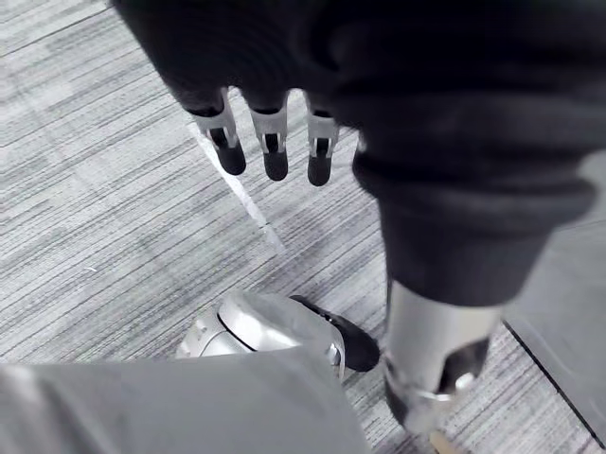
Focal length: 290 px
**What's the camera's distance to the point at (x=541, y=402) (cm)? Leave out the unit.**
50

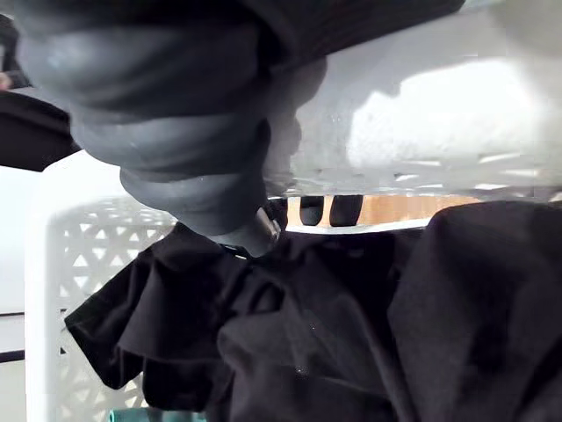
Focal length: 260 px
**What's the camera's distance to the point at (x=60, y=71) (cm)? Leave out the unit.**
4

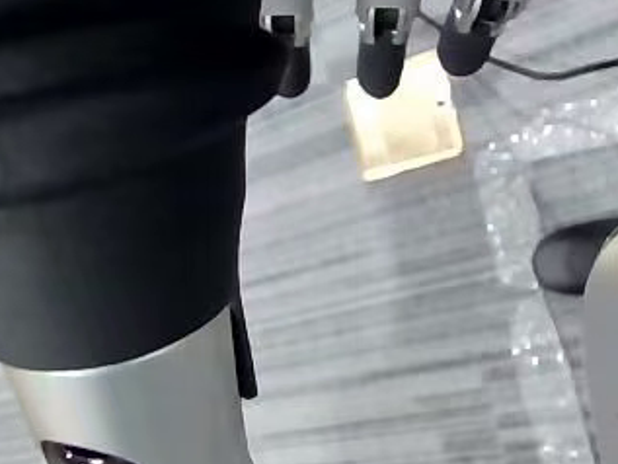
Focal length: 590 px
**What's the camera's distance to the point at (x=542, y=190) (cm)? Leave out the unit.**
59

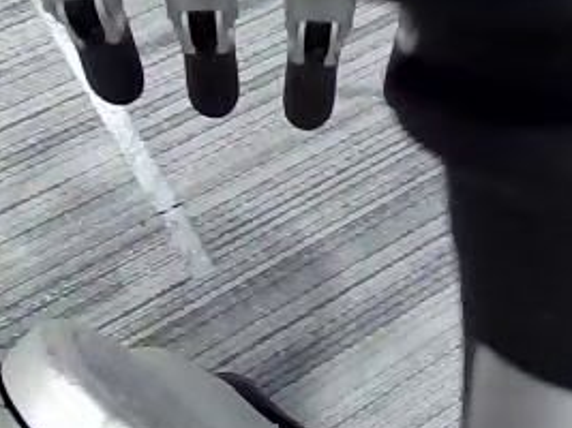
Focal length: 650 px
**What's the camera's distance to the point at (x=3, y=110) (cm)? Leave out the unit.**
52

